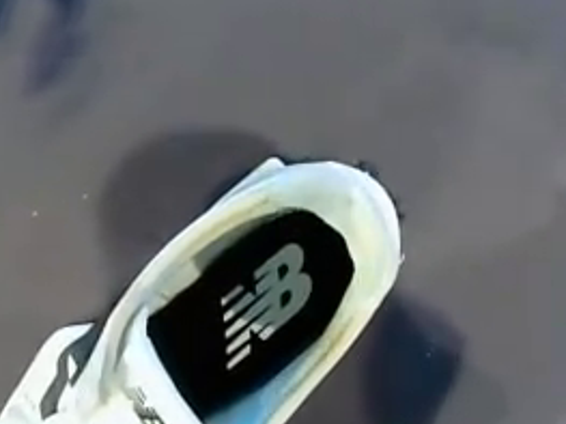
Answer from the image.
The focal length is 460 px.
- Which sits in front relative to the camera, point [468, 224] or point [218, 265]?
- Point [218, 265].
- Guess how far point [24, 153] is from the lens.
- 24.1 cm.
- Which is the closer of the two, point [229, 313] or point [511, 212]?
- Point [229, 313].
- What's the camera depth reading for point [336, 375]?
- 24.0 cm.
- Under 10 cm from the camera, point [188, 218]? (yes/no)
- No.
